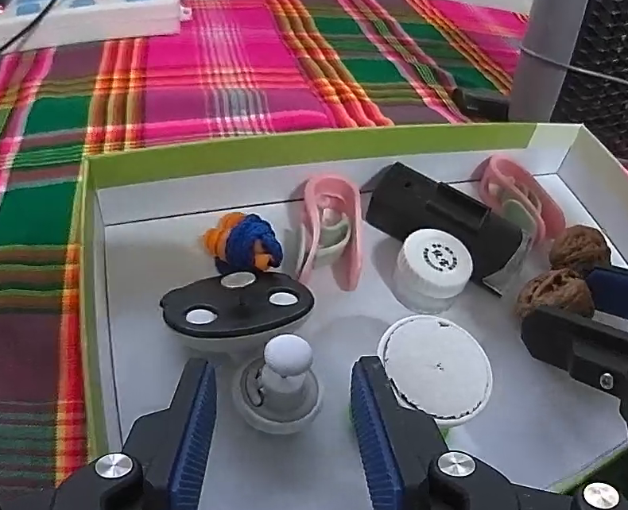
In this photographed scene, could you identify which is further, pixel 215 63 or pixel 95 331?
pixel 215 63

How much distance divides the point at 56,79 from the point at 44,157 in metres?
0.08

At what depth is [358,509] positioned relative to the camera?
12.7 centimetres

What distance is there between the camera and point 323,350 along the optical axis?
0.16 meters

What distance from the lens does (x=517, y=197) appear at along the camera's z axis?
20.5 cm

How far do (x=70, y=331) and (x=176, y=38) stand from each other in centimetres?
23.6

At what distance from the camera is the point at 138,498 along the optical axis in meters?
0.07

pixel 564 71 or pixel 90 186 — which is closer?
pixel 90 186

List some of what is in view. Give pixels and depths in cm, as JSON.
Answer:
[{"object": "white power strip", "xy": [110, 16], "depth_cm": 28.5}]

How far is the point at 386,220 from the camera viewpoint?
0.19m

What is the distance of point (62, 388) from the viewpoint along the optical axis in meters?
0.14

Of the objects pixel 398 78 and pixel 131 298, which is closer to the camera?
pixel 131 298

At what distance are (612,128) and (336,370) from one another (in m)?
0.21

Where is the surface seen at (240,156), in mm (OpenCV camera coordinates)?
(-27, -36, 175)

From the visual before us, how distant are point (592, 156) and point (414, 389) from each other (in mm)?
182

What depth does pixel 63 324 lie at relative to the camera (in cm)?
15.1

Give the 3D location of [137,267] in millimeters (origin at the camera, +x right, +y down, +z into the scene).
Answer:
(-64, 5, 170)

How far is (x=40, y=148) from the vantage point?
0.21 m
